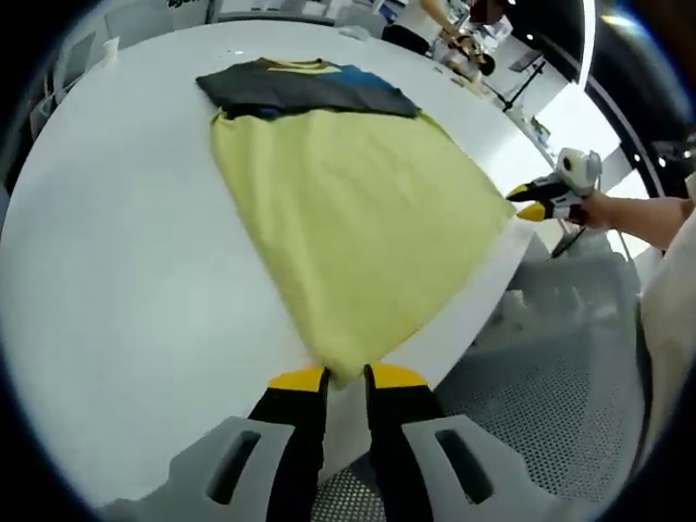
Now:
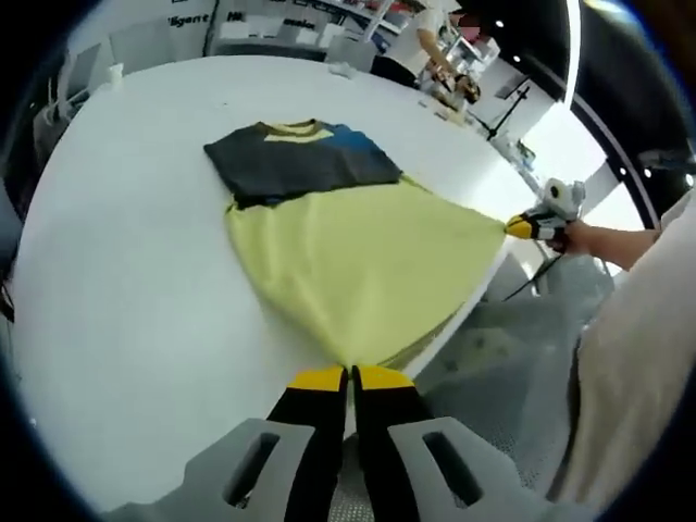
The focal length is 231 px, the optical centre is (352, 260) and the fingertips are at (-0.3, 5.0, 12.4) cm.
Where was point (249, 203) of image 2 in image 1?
[240, 112]
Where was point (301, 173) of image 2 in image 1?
[305, 93]
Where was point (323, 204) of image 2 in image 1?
[331, 124]
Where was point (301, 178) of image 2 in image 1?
[305, 96]
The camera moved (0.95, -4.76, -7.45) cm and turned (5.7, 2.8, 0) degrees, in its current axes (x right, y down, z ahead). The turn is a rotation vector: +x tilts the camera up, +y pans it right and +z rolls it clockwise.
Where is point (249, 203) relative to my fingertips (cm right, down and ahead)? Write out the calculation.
In image 1: (240, 112)
Lens distortion: too large to triangulate
Depth ≈ 25.2 cm
Right of the camera ≈ -12.3 cm
Down from the camera ≈ -6.9 cm
Offset = (right, down, depth) − fingertips = (-12.3, -6.9, 25.2) − (-0.3, 5.0, 12.4) = (-12.0, -11.9, 12.8) cm
Between the fingers? no
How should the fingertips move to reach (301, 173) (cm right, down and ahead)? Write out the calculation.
In image 1: (305, 93)
Lens distortion: too large to triangulate
Depth ≈ 31.3 cm
Right of the camera ≈ -7.3 cm
Down from the camera ≈ -12.6 cm
Offset = (right, down, depth) − fingertips = (-7.3, -12.6, 31.3) − (-0.3, 5.0, 12.4) = (-7.0, -17.6, 18.9) cm
Between the fingers? no
